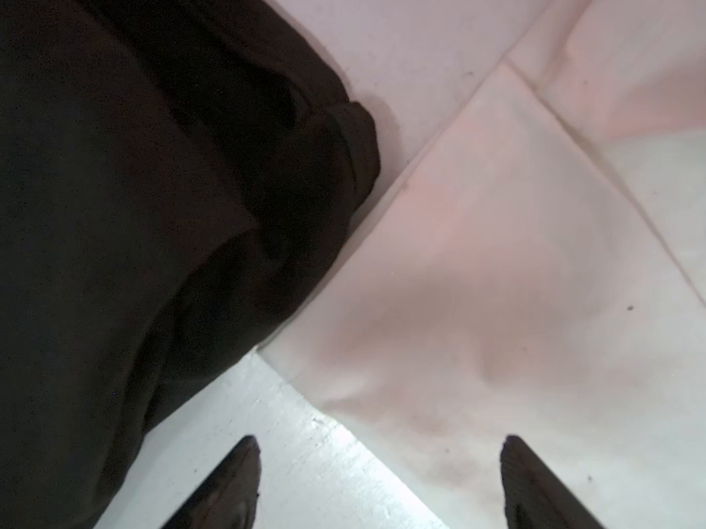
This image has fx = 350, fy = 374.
Estimate the distance between the camera and the spot at pixel (133, 525).
Answer: 5.7 inches.
Which is nearer to the camera, would you say: the spot at pixel (558, 196) or the spot at pixel (141, 256)?
Answer: The spot at pixel (141, 256).
What's the z-distance of the spot at pixel (321, 11) from the camera?
Answer: 4.1 inches.
Which is closer: the spot at pixel (459, 523), the spot at pixel (648, 52)?
Answer: The spot at pixel (648, 52).
What's the length of the vector from the spot at pixel (623, 348) to the spot at pixel (558, 196)?
Answer: 2.0 inches.
Say the depth of the spot at pixel (623, 348).
Answer: 4.2 inches.
